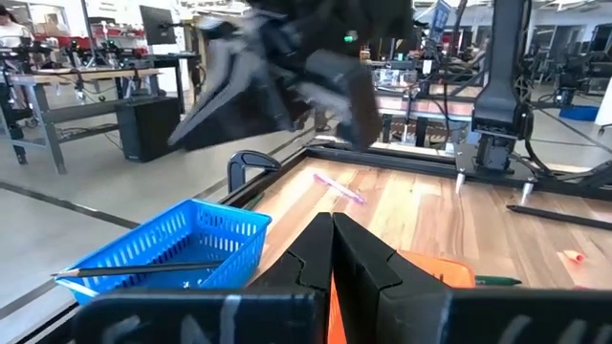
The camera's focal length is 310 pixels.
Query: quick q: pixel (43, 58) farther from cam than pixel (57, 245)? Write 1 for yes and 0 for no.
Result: 1
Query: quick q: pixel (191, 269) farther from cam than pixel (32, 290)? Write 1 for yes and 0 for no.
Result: 0
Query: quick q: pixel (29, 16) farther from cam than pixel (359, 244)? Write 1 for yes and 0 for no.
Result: 1
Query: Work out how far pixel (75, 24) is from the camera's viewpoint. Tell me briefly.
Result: From the viewpoint of this photo, pixel (75, 24) is 3.35 m away.
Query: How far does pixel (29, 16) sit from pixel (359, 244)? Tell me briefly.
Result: The estimated distance from pixel (29, 16) to pixel (359, 244) is 4.43 m.
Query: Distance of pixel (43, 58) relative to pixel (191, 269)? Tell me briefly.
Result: The distance of pixel (191, 269) from pixel (43, 58) is about 3.86 m.
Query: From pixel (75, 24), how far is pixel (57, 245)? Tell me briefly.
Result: As the crow flies, pixel (75, 24) to pixel (57, 245) is 2.81 m.
